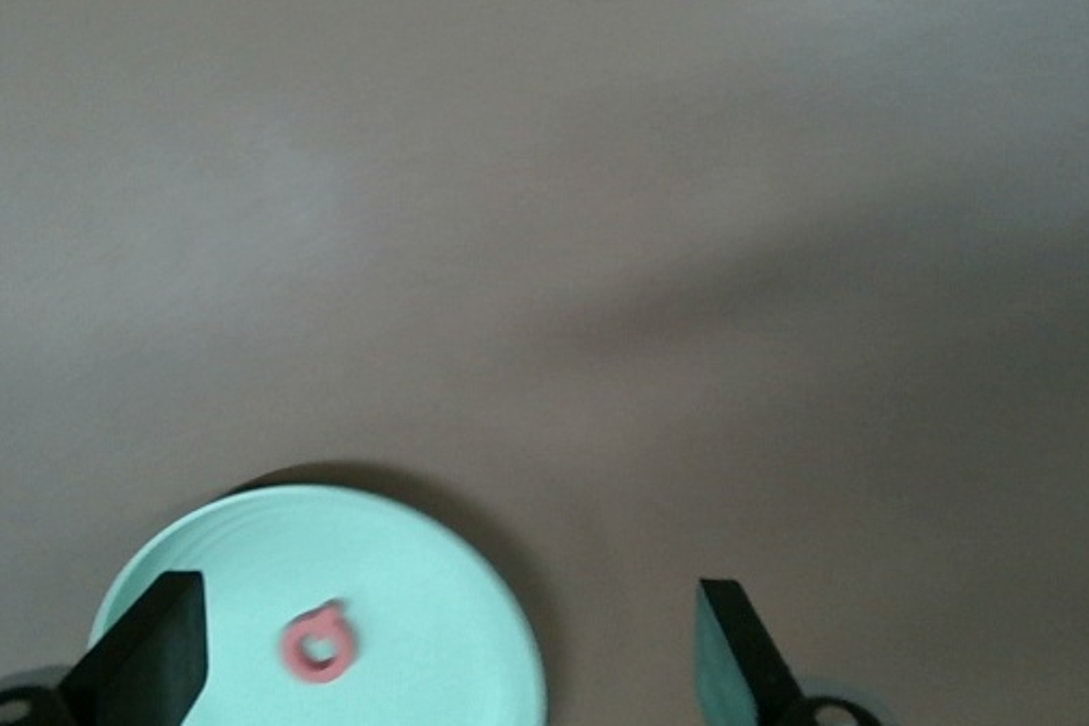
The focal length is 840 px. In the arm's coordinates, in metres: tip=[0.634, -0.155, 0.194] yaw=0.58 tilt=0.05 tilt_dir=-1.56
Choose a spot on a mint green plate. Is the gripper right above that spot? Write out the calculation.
Mint green plate: at (458, 643)
Where the gripper would land: (494, 388)
Offset right in the image ≈ -0.019 m
Offset up in the image ≈ -0.118 m
Image right, in the arm's axes = (cos(yaw), sin(yaw)) = (cos(0.58), sin(0.58)) = (0.836, 0.548)
Image up, in the arm's axes = (-sin(yaw), cos(yaw)) = (-0.548, 0.836)
Move = offset right × image right + offset up × image up = -0.019 × (0.836, 0.548) + (-0.118) × (-0.548, 0.836) = (0.049, -0.109) m
Goal = tip + move = (0.634, -0.155) + (0.049, -0.109) = (0.683, -0.264) m
Distance to move = √(0.049² + (-0.109)²) = 0.120 m
Lined up (within 0.02 m)? 0.120 ≥ 0.02, so no
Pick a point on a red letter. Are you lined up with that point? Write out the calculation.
Red letter: at (321, 647)
Where the gripper would land: (494, 388)
Offset right in the image ≈ -0.082 m
Offset up in the image ≈ -0.121 m
Image right, in the arm's axes = (cos(yaw), sin(yaw)) = (cos(0.58), sin(0.58)) = (0.836, 0.548)
Image up, in the arm's axes = (-sin(yaw), cos(yaw)) = (-0.548, 0.836)
Move = offset right × image right + offset up × image up = -0.082 × (0.836, 0.548) + (-0.121) × (-0.548, 0.836) = (-0.002, -0.146) m
Goal = tip + move = (0.634, -0.155) + (-0.002, -0.146) = (0.632, -0.301) m
Distance to move = √((-0.002)² + (-0.146)²) = 0.146 m
Lined up (within 0.02 m)? 0.146 ≥ 0.02, so no
